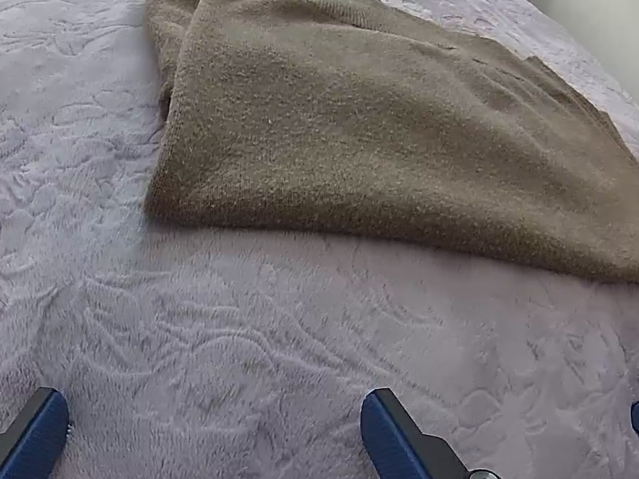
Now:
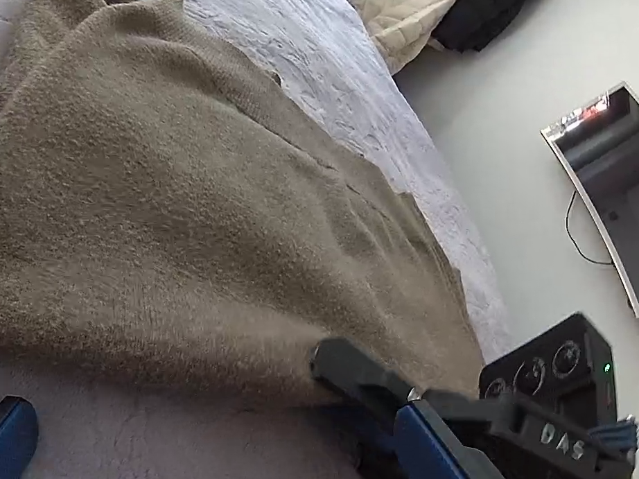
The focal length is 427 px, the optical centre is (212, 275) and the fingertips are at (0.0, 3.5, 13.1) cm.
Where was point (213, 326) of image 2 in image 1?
[392, 180]
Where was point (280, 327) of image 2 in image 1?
[453, 170]
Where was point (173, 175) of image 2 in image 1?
[324, 77]
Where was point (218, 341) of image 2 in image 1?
[398, 191]
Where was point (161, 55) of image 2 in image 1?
[273, 5]
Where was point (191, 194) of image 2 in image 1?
[344, 86]
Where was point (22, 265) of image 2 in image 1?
[235, 159]
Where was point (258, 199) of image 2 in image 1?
[398, 78]
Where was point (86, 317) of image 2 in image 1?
[294, 183]
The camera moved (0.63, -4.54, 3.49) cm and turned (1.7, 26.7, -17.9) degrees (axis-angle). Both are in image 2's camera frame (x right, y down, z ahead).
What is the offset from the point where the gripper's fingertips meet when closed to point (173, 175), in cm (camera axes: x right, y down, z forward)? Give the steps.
In image 1: (324, 77)
Lens distortion: too large to triangulate
Estimated depth: about 17.4 cm
Right of the camera = (x - centre x) * depth / focal length = (173 - 212) * 17.4 / 427 = -1.6 cm
Down from the camera = (y - centre y) * depth / focal length = (175 - 275) * 17.4 / 427 = -4.1 cm
From the fingertips = (right, down, depth) - fingertips = (-1.6, -4.1, 17.4) - (0.0, 3.5, 13.1) = (-1.6, -7.6, 4.3) cm
Would the fingertips close on that exact spot? no
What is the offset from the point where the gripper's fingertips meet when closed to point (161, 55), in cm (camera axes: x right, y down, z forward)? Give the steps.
In image 1: (273, 5)
Lens distortion: too large to triangulate
Estimated depth: about 21.2 cm
Right of the camera: about -2.8 cm
Down from the camera: about -12.1 cm
From the fingertips = (right, down, depth) - fingertips = (-2.8, -12.1, 21.2) - (0.0, 3.5, 13.1) = (-2.8, -15.6, 8.1) cm
Would the fingertips close on that exact spot? no
